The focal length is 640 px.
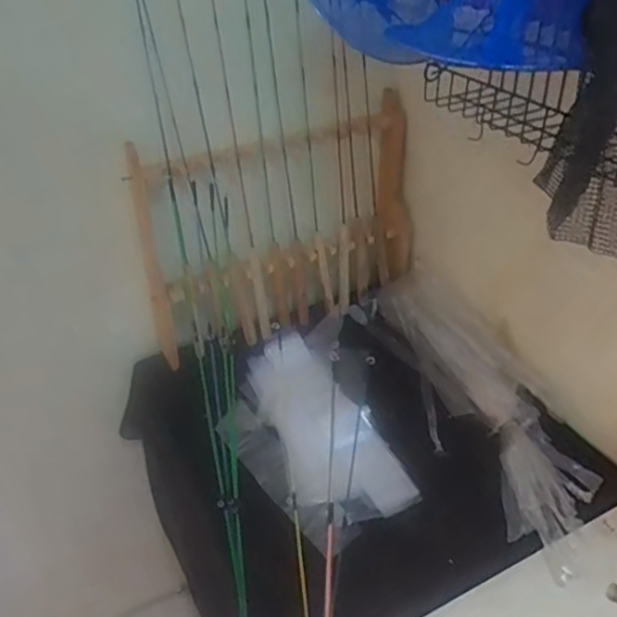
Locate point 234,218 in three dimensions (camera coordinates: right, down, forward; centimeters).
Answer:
(-12.8, -15.7, 112.0)

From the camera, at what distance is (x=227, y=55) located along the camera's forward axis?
1.02 meters

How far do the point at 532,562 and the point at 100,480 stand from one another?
855 mm

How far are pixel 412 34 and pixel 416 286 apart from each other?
1.443 ft

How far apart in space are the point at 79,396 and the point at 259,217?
1.572 ft

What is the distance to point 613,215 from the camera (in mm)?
476

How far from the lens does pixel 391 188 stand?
119.7 cm

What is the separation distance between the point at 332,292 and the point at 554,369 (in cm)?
42.4

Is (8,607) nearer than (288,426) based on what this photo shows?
No

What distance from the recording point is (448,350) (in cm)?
103.4

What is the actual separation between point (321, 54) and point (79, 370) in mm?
698

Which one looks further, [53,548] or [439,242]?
[53,548]

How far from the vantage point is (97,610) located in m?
1.38

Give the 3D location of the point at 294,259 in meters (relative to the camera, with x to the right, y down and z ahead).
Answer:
(-0.025, -0.084, 1.116)

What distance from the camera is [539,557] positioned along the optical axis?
0.79m

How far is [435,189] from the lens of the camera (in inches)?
44.44

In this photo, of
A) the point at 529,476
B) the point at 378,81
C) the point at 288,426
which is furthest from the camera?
the point at 378,81

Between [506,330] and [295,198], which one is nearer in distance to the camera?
[506,330]

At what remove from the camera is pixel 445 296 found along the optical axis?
109.0cm

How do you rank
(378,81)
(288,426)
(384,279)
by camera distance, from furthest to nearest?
(384,279)
(378,81)
(288,426)

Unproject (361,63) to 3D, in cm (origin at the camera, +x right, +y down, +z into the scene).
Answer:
(8.8, -40.5, 106.5)

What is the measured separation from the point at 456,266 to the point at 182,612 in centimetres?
96.8

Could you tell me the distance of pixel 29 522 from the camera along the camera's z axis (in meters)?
1.28
